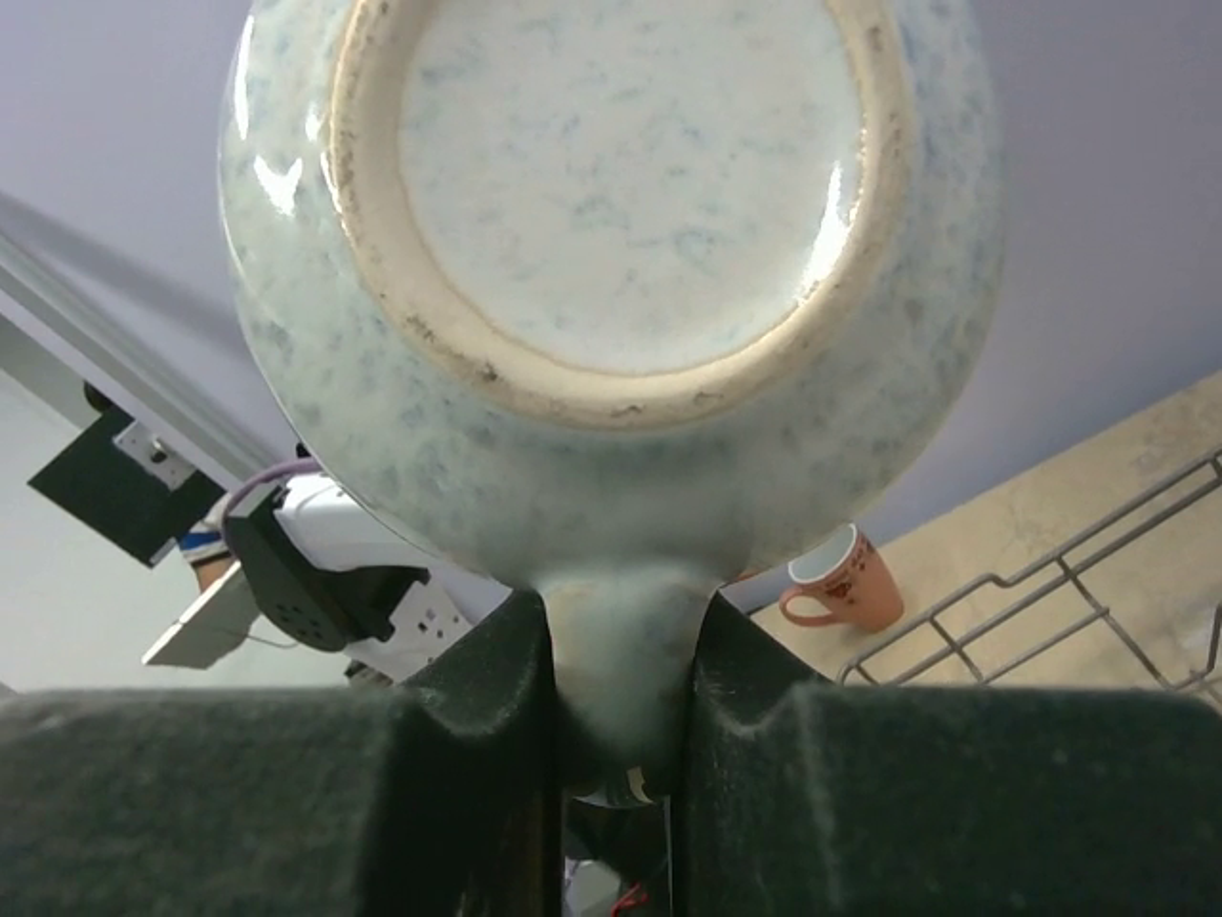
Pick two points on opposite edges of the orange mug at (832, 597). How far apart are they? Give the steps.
True size: about 9.6 cm
Opposite edges: (795, 623), (884, 563)
Size in pixels = sqrt((884 - 795)^2 + (623 - 563)^2) = 107 px
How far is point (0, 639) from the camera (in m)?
1.976
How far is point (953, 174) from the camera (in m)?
0.080
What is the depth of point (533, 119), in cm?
7.4
